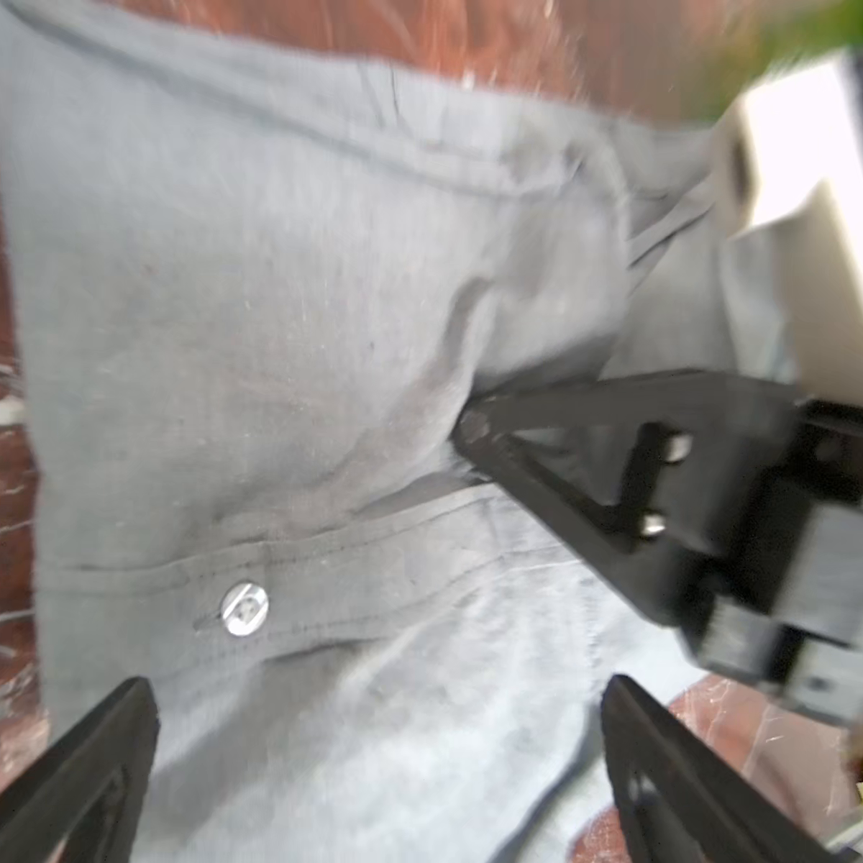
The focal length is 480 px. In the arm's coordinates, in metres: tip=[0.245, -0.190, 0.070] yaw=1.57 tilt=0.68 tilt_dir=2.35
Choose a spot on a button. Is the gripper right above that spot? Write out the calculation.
Button: at (245, 609)
Going straight down, the gripper lands at: (280, 617)
Error right in the picture ≈ -0.010 m
Error up in the picture ≈ 0.004 m
Picture right, in the arm's axes = (cos(yaw), sin(yaw)) = (cos(1.57), sin(1.57)) = (0.001, 1.000)
Picture up, in the arm's axes = (-sin(yaw), cos(yaw)) = (-1.000, 0.001)
Move = error right × picture right + error up × picture up = -0.010 × (0.001, 1.000) + 0.004 × (-1.000, 0.001) = (-0.004, -0.010) m
New position = tip + move = (0.245, -0.190) + (-0.004, -0.010) = (0.241, -0.200) m
Length of the move = √((-0.004)² + (-0.010)²) = 0.011 m
Lined up (within 0.02 m)? 0.011 < 0.02, so yes
